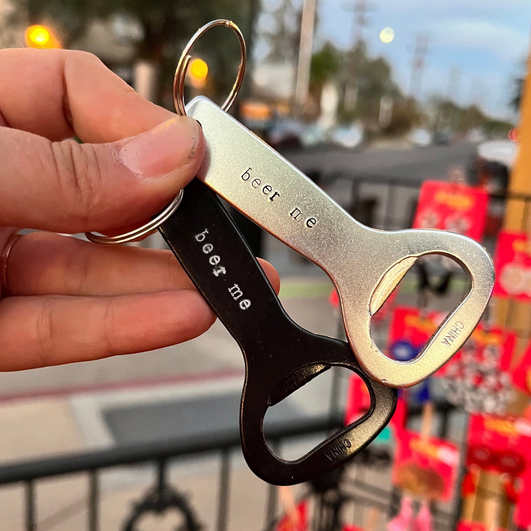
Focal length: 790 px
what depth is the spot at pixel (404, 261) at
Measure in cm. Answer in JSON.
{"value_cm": 18.9}
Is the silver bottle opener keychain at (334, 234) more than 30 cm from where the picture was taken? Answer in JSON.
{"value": false}
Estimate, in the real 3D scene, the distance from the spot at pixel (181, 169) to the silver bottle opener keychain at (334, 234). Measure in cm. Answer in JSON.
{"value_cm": 4.0}
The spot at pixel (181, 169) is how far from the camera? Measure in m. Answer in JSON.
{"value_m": 0.186}
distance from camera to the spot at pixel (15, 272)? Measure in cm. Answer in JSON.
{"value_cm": 22.4}
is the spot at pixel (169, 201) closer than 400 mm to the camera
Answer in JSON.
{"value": true}
